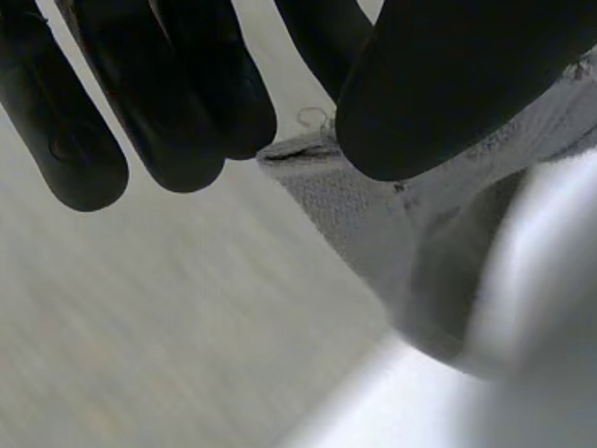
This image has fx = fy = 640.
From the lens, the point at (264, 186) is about 60.9 centimetres away.
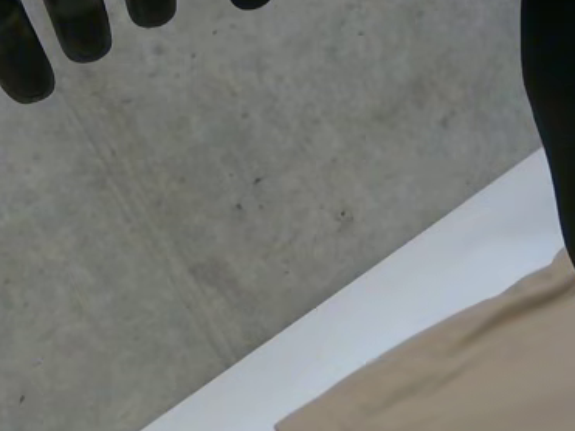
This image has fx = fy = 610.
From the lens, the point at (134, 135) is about 67.7 centimetres away.
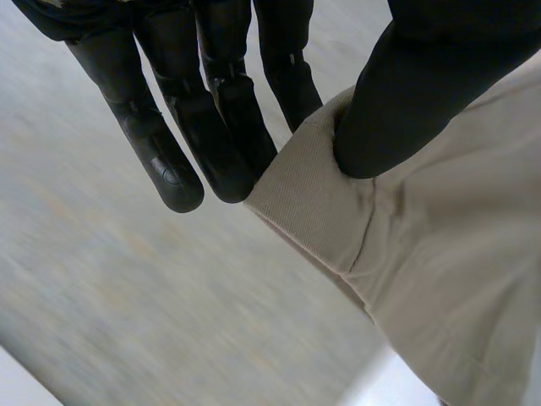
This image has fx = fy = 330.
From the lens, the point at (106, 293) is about 55.9 centimetres away.
